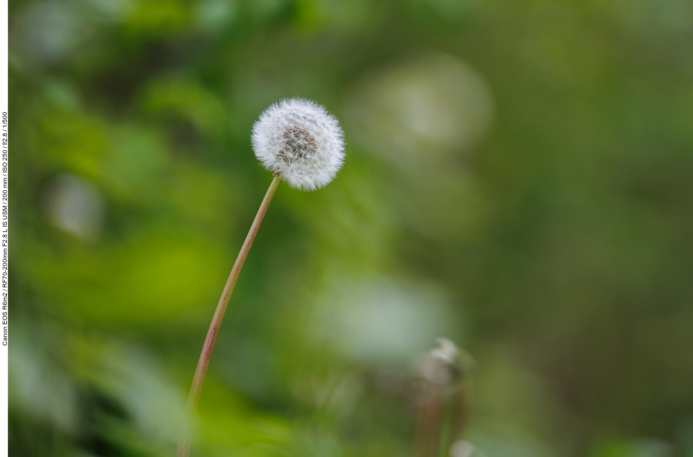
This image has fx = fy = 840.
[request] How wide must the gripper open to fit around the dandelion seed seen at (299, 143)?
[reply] 1.7 inches
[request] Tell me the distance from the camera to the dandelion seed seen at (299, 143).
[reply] 14.8 inches
